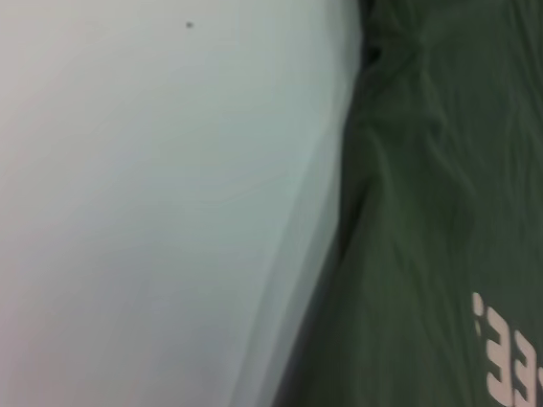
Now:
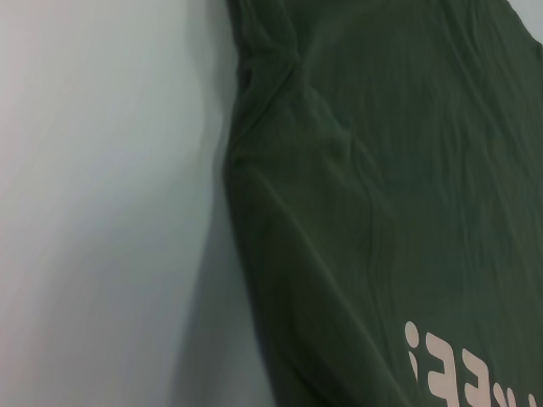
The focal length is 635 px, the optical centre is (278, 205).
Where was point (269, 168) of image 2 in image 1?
[385, 132]
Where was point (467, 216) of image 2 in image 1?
[527, 217]
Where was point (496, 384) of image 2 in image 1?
[541, 369]
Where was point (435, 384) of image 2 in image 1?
[492, 352]
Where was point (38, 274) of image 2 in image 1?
[224, 175]
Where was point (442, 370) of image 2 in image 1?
[498, 342]
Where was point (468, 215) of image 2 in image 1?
[528, 217]
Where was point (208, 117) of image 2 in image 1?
[338, 83]
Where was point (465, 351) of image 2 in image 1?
[518, 332]
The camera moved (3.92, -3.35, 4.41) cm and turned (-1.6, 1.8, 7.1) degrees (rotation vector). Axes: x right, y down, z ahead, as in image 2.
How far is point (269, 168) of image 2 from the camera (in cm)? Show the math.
Match in image 1: (385, 132)
Lens distortion: small
With the camera's turn undone = (385, 132) rotated by (1.6, -1.8, -7.1) degrees = (354, 103)
Shift in x = 354 − 269 = 85 px
Pixels from centre = 354 − 278 = 76 px
Depth = (focal length × move right − pixels from centre × move ahead) / shift = (635 × 3.92 − 76 × 4.41) / 85 = (2489.2 − 335.16) / 85 = 2154.04 / 85 = 25.3 cm
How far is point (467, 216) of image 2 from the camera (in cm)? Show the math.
Match in image 1: (527, 217)
Lens distortion: small
With the camera's turn undone = (527, 217) rotated by (1.6, -1.8, -7.1) degrees = (503, 170)
Shift in y = 170 − 216 = -46 px
Pixels from centre = 170 − 205 = -35 px
Depth = (focal length × move down − pixels from centre × move ahead) / shift = (635 × (-3.35) − (-35) × 4.41) / (-46) = (-2127.25 − (-154.35)) / (-46) = -1972.9 / (-46) = 42.9 cm
